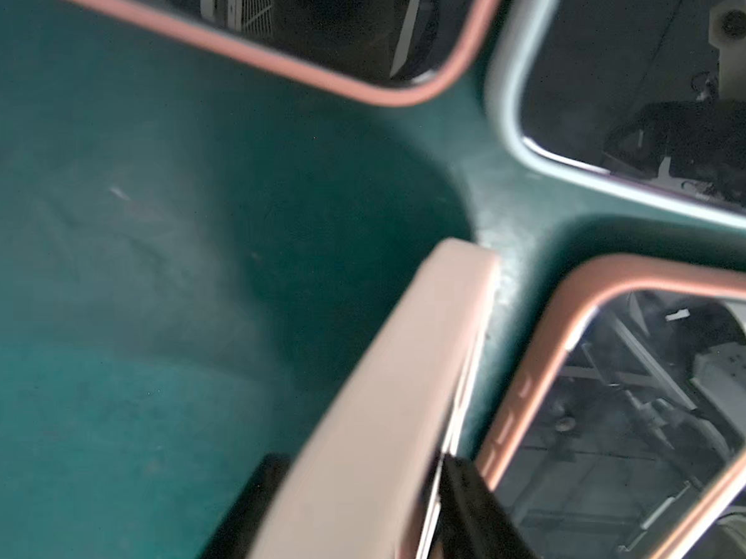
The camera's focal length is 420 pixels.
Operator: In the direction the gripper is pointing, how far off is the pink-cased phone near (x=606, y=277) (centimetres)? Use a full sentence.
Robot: Moving straight along its axis, the tool tip reaches the level of the pink-cased phone near (x=606, y=277) after 1.7 cm.
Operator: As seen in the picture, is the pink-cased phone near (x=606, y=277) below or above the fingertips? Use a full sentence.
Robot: The pink-cased phone near (x=606, y=277) appears above the fingertips in the picture.
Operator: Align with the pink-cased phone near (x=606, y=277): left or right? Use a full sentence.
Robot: With respect to the fingers, the pink-cased phone near (x=606, y=277) is located on the right.
